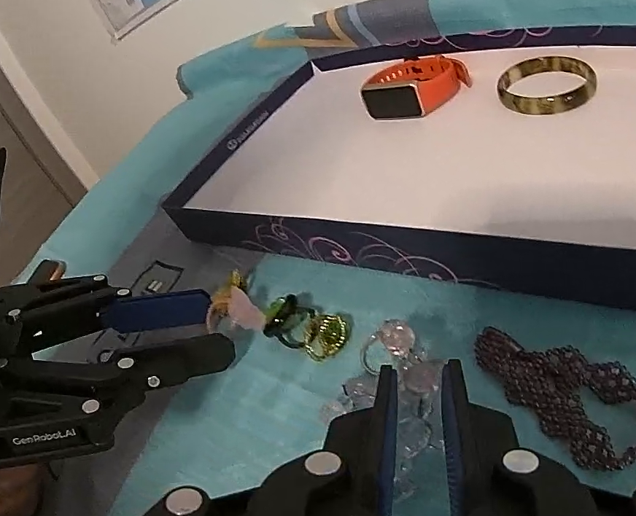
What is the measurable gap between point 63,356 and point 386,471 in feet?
0.97

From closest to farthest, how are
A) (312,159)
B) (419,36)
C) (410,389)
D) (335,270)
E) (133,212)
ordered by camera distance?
(410,389) → (335,270) → (312,159) → (419,36) → (133,212)

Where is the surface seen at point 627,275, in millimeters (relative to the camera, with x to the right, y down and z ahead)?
(94, 5, 113)

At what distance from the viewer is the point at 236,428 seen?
0.18 meters

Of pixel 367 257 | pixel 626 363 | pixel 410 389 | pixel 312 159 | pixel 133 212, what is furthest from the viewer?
pixel 133 212

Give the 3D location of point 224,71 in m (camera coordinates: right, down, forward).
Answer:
(-0.137, -0.250, 0.565)

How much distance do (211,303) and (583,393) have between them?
17.6cm

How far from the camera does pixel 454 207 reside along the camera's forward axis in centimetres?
20.1

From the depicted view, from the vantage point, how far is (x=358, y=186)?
248 mm

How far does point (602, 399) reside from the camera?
0.365 feet

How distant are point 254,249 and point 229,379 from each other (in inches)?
3.16

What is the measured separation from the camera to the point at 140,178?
1.501 feet

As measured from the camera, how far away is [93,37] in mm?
754

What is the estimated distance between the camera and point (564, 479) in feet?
0.20

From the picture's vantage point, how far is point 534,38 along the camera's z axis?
0.24 m

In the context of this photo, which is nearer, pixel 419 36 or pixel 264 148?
pixel 264 148

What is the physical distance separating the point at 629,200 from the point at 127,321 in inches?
9.62

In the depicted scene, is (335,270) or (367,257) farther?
(335,270)

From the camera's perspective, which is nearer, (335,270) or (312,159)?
(335,270)

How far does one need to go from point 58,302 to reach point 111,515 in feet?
0.36

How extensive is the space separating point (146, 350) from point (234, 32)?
497 millimetres

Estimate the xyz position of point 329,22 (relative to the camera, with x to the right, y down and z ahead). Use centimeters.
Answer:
(0.1, -24.4, 42.1)

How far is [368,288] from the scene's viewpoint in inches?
7.61
